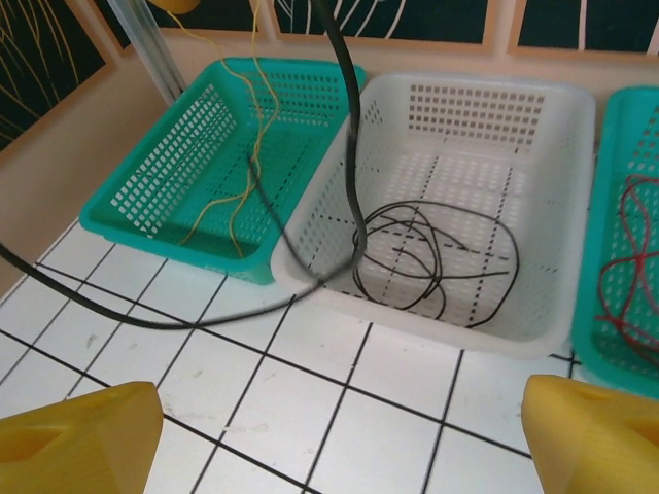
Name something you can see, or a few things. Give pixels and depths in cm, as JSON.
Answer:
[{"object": "white basket", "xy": [474, 84], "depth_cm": 50.3}]

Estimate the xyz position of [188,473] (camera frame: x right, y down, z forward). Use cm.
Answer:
(-13.8, 21.8, 39.5)

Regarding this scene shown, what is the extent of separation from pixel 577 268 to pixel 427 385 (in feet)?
0.575

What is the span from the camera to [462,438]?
37.2cm

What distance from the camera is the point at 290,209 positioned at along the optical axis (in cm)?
42.9

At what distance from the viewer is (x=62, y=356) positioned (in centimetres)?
49.9

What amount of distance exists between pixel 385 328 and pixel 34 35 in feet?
2.149

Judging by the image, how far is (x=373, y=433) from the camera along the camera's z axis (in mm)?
387

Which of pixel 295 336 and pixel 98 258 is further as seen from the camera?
pixel 98 258

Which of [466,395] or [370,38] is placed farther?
[370,38]

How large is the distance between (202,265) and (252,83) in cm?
35.9

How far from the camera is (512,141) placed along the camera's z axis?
530mm

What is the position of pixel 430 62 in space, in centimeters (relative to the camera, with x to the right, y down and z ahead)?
(14.4, -26.8, 57.3)

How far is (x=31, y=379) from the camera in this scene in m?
0.489

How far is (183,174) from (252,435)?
0.386m

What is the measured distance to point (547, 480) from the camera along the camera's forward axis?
0.084 metres

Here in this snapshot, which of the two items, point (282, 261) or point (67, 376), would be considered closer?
point (282, 261)

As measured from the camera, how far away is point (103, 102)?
27.94 inches
